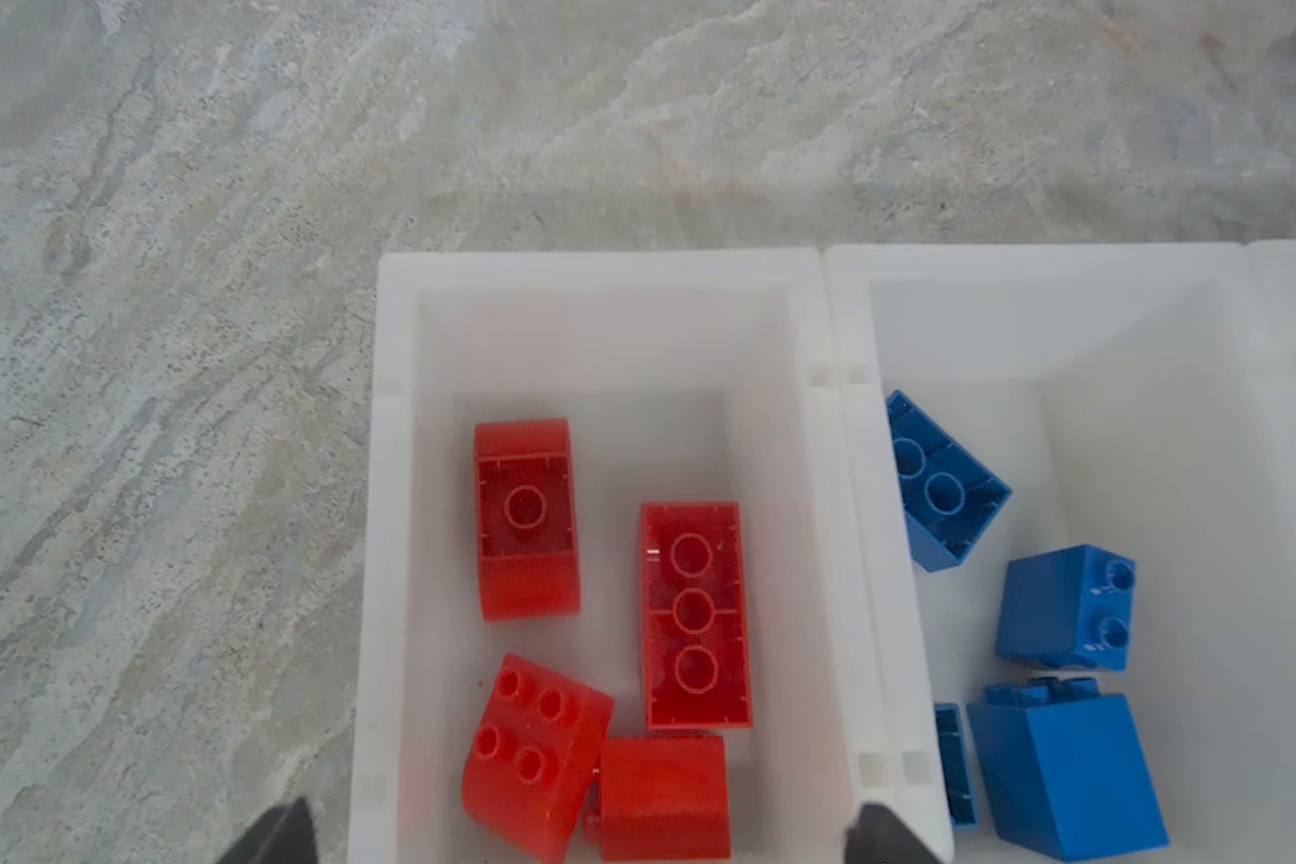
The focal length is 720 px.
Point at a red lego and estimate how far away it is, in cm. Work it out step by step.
Pixel: (533, 760)
Endpoints: (504, 838), (564, 676)
Span in the image = √((564 - 504)² + (838 - 676)²) = 173 px
True span ≈ 4.8 cm
Depth = focal length · true span / span in the image = 720 · 4.8 / 173 = 20.0 cm
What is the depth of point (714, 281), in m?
0.195
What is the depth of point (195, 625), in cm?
24.2
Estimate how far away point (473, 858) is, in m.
0.224
